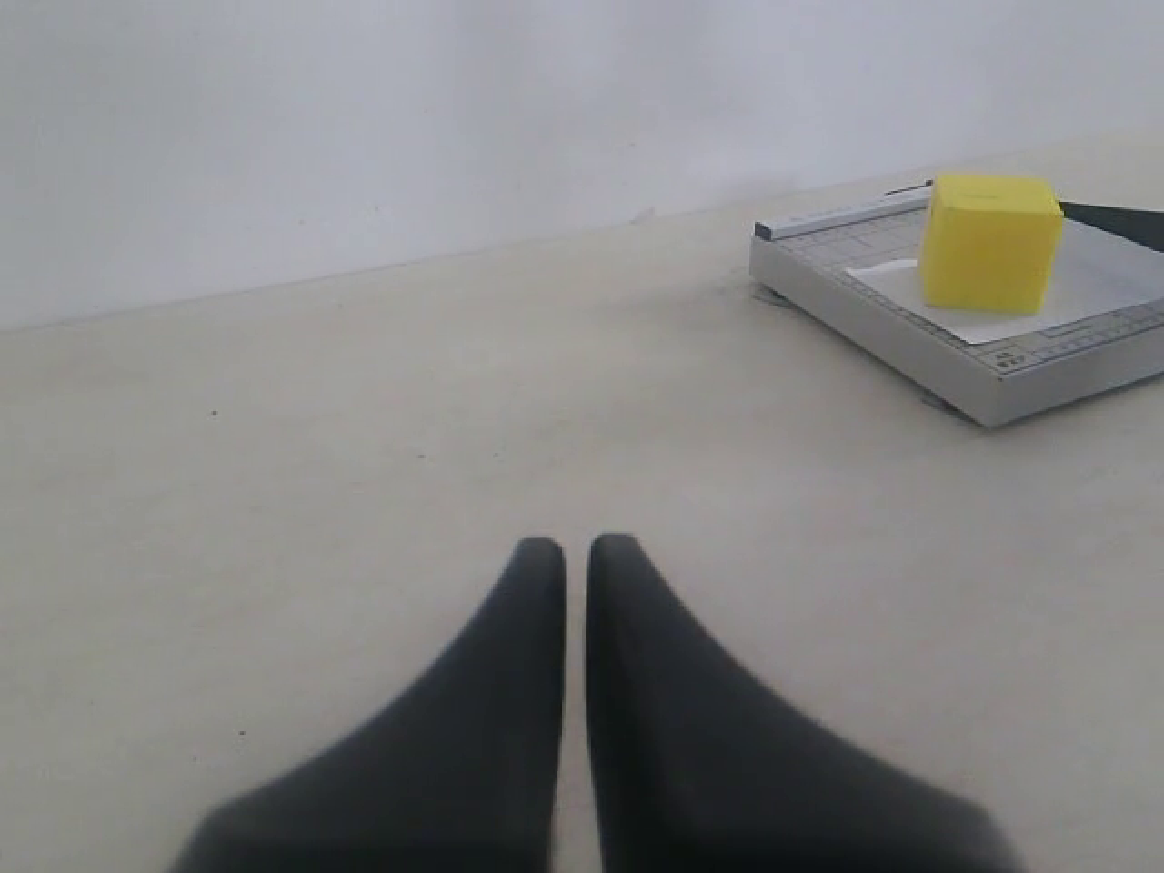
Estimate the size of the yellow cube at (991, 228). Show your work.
Real span: about 8.0 cm
Endpoints: (985, 310), (996, 176)
Apparent span = sqrt((996 - 985)^2 + (310 - 176)^2) = 134 px
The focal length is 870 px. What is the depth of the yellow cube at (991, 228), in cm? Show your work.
Depth = focal length * real span / apparent span = 870 * 8.0 / 134 = 51.9 cm
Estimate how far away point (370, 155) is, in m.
0.635
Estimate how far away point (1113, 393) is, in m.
0.500
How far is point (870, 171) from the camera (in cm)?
81.4
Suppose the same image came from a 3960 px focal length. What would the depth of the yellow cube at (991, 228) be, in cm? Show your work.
Depth = focal length * real span / apparent span = 3960 * 8.0 / 134 = 236.4 cm
